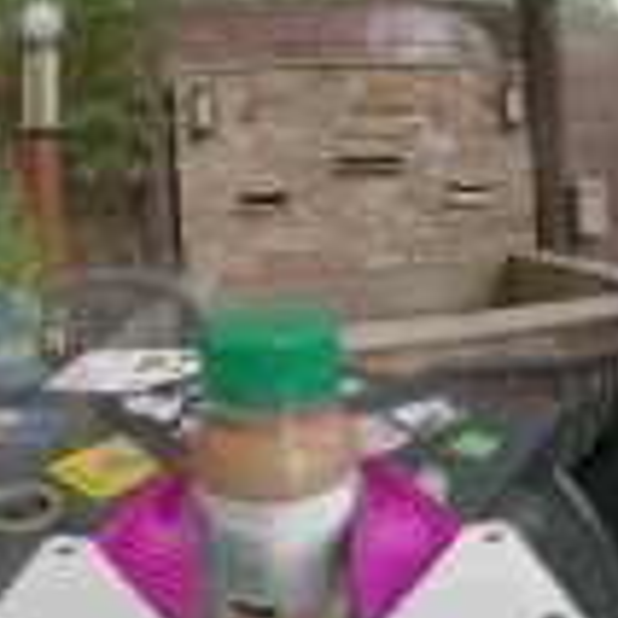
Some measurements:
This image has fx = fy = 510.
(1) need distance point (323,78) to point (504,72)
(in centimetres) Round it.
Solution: My estimate is 131 cm.
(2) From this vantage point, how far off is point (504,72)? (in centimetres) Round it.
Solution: Roughly 312 cm from the viewpoint.
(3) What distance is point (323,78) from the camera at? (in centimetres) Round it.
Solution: It's roughly 301 cm from the lens.
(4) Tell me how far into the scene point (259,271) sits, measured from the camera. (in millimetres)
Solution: The depth is 3216 mm.
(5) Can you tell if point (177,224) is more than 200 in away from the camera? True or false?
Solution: False
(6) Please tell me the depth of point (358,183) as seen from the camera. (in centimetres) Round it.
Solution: It's 317 cm away.
